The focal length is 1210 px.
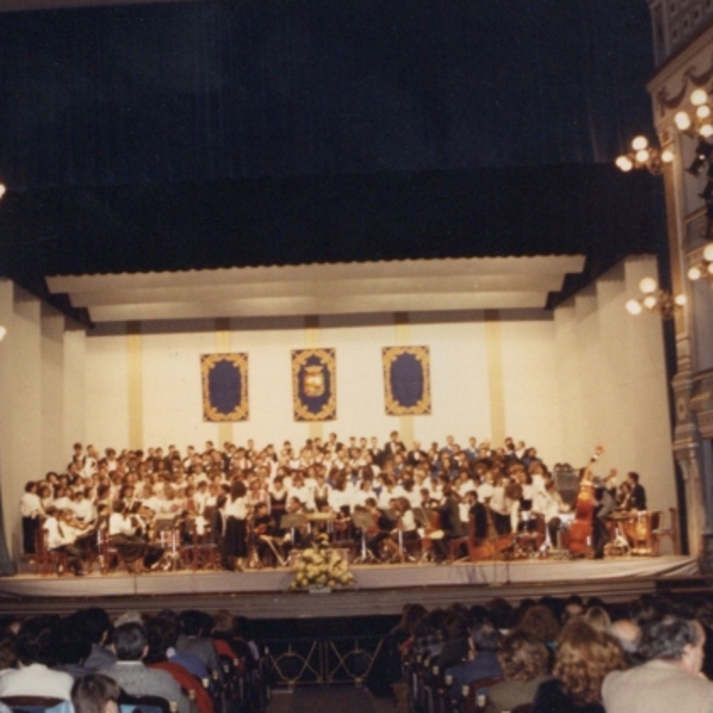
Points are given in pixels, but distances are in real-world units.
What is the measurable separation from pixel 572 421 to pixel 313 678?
942cm

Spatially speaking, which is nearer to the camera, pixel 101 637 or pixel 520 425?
pixel 101 637

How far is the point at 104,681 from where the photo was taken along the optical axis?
4.18 meters

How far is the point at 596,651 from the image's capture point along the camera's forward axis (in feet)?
13.8

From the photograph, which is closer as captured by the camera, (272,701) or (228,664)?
(228,664)

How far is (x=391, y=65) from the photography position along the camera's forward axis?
15154 mm

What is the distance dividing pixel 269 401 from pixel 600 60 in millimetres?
7931

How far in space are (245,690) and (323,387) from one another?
1171cm

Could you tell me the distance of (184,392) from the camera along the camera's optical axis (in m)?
20.1

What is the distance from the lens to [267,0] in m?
15.4

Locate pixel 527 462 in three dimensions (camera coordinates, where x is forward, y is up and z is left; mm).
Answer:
(16283, -1423, -2281)

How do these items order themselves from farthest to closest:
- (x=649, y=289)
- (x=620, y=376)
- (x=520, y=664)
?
(x=620, y=376), (x=649, y=289), (x=520, y=664)

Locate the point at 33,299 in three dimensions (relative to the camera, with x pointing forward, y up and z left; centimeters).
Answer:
(1795, 85, 484)

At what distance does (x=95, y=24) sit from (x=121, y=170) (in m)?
1.95

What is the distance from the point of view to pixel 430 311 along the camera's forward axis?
67.0 feet

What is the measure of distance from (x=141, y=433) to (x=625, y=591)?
31.7ft

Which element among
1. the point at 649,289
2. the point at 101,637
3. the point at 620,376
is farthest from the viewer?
the point at 620,376

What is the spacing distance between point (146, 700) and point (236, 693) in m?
3.10

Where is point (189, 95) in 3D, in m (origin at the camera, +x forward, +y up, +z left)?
(15.01, 3.23, 2.07)

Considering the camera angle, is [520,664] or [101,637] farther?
[101,637]

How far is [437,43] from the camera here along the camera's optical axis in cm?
1523

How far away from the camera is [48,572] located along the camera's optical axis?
14.7 metres

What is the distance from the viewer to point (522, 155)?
589 inches
